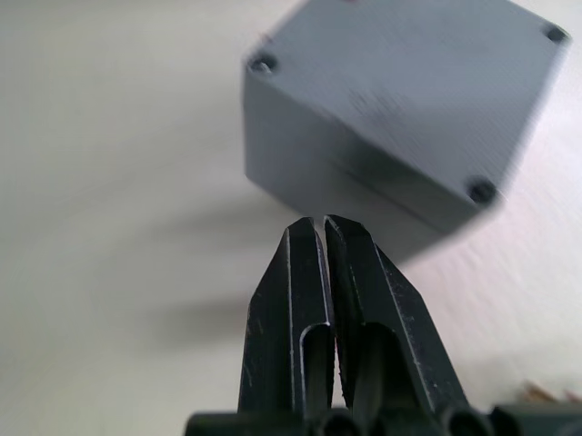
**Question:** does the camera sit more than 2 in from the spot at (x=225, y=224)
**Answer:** Yes

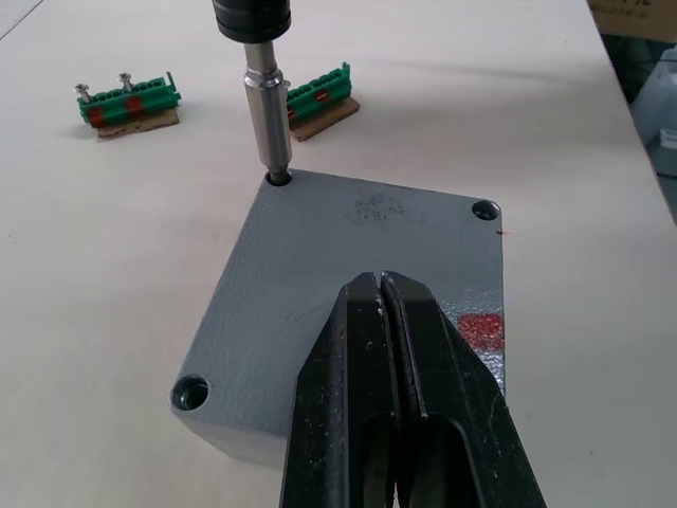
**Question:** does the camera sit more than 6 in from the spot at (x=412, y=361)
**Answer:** No

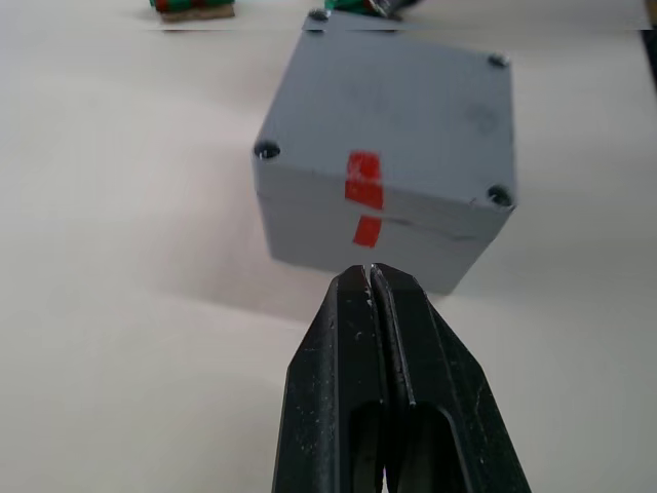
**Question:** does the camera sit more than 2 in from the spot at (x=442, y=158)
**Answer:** Yes

